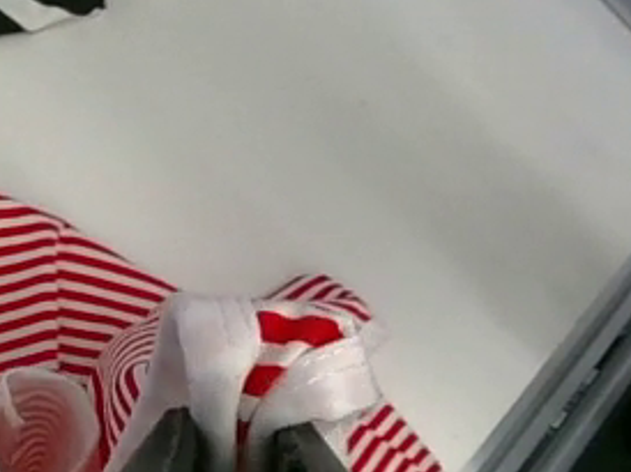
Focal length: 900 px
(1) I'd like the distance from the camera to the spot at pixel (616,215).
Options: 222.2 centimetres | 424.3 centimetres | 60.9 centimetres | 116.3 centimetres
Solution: 60.9 centimetres
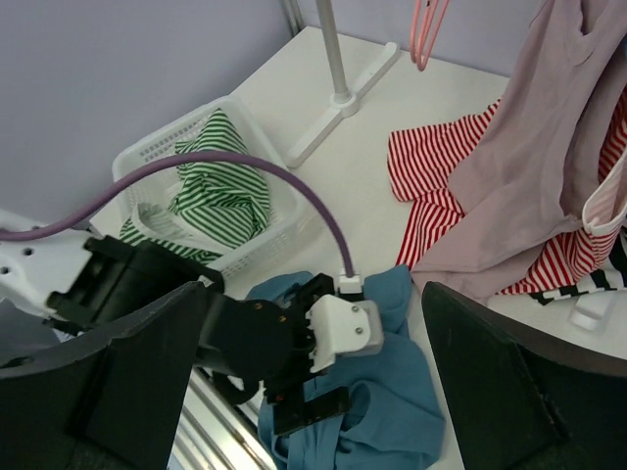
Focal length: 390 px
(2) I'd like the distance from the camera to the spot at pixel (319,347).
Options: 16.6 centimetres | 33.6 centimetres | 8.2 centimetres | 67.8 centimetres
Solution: 33.6 centimetres
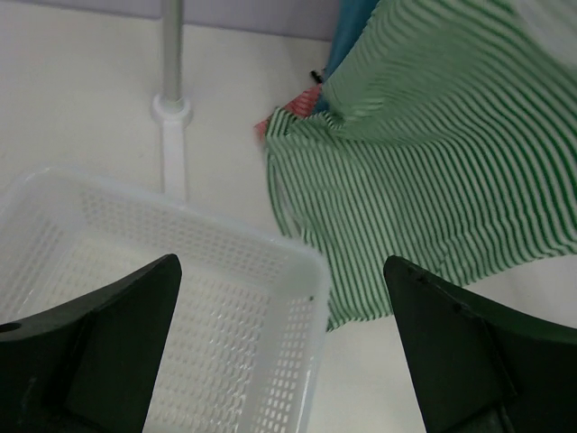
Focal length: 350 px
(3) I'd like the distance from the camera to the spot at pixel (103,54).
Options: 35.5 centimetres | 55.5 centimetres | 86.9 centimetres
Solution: 55.5 centimetres
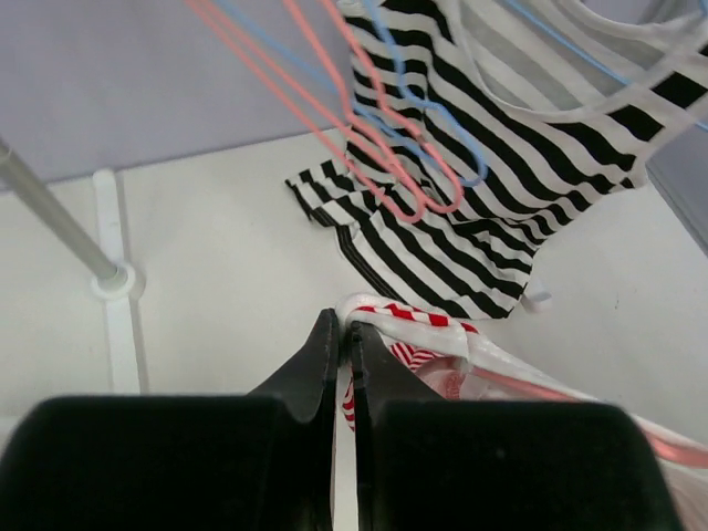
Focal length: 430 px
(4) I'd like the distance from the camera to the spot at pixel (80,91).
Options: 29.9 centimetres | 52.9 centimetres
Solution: 52.9 centimetres
